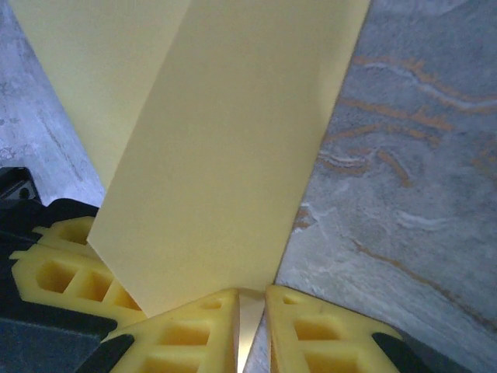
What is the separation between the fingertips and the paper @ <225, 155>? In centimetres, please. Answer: It measures 5 centimetres.
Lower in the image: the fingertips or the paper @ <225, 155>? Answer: In the image, the fingertips appear lower than the paper @ <225, 155>.
